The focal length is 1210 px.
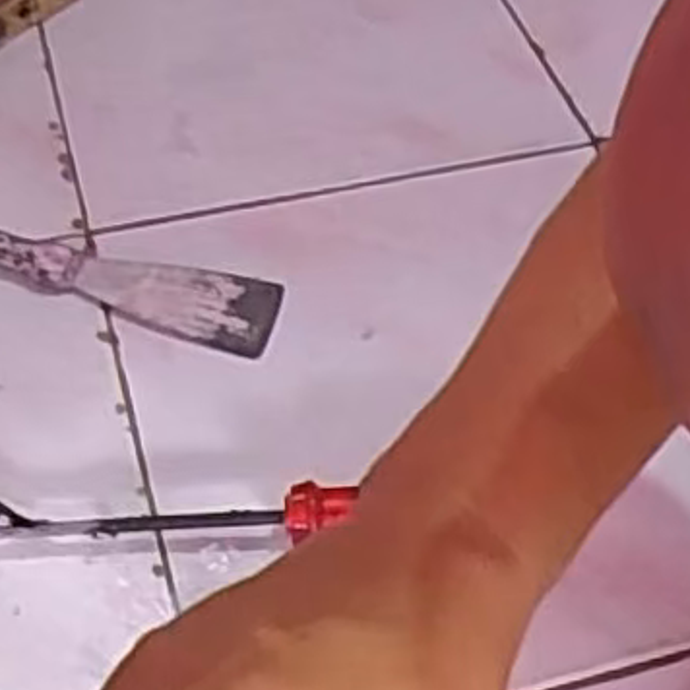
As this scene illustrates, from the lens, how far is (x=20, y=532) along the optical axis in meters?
0.52

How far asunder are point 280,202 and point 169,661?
0.44 m

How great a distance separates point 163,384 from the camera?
58.9 cm

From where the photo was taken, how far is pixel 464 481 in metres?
0.29

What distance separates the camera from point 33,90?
27.98 inches

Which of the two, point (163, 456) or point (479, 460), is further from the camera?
point (163, 456)

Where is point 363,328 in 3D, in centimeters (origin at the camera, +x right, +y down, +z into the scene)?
(0.9, -0.9, 61.6)

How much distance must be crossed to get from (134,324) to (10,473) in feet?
0.33

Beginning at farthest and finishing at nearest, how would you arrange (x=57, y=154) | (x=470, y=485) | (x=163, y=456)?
(x=57, y=154) > (x=163, y=456) > (x=470, y=485)

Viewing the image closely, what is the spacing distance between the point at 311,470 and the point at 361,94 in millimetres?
270

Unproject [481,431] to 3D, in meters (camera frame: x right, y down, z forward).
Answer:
(0.034, 0.021, 0.304)

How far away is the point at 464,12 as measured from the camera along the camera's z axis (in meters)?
0.79

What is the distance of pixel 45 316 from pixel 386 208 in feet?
0.65

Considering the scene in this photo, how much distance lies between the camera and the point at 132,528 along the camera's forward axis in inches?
20.72

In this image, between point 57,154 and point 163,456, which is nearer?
point 163,456

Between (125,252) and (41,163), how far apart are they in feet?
0.29

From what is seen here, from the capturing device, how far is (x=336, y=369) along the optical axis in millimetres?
599

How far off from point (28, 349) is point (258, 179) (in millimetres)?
166

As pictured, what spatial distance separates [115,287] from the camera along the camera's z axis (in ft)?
2.04

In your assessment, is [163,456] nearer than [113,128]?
Yes

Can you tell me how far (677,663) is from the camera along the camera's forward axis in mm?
520

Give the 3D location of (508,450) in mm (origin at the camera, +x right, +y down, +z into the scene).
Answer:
(40, 26, 300)

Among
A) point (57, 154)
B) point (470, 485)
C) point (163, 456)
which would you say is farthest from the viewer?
point (57, 154)
